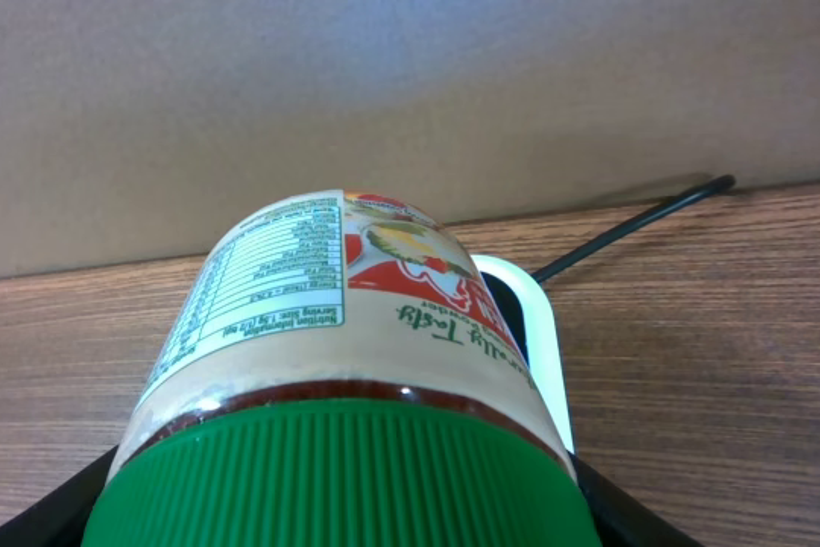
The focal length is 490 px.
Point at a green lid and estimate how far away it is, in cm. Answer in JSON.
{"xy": [339, 471], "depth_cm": 5.3}
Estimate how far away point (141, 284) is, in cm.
30.5
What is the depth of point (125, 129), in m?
0.20
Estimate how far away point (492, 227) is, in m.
0.23
